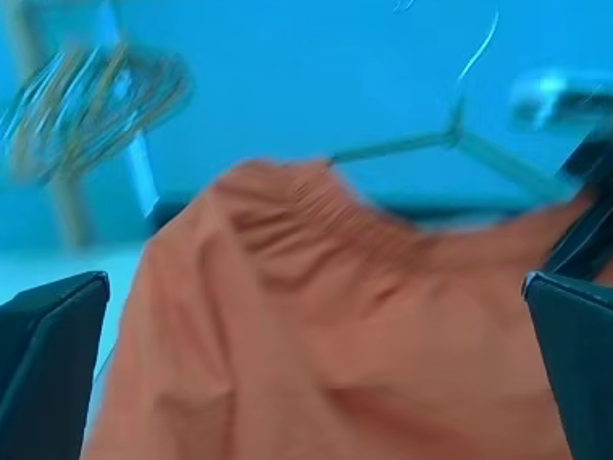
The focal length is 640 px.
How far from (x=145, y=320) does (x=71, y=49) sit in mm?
511

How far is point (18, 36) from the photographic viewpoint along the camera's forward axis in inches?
27.34

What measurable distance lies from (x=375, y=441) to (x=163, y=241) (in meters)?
0.146

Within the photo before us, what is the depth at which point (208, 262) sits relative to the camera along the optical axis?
0.314 metres

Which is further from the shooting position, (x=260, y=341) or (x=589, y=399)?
(x=260, y=341)

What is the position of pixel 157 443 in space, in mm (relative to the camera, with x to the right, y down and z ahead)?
(-69, 98, 281)

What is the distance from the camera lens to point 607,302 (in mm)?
90

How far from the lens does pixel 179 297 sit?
305mm

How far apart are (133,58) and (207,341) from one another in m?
0.558

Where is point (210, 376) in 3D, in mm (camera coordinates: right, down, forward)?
(-46, 70, 299)

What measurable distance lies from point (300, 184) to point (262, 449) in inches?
5.54

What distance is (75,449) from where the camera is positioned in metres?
0.085

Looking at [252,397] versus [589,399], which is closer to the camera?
[589,399]

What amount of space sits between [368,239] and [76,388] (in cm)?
27.3

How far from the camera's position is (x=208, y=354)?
302mm

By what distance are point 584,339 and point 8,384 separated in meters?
0.077

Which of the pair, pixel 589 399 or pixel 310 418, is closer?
pixel 589 399

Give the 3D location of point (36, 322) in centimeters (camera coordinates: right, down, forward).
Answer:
(-3.4, 1.1, 7.6)

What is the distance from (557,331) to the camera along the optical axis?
0.334 ft

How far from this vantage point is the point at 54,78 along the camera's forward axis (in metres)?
0.673

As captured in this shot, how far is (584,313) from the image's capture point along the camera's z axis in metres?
0.094
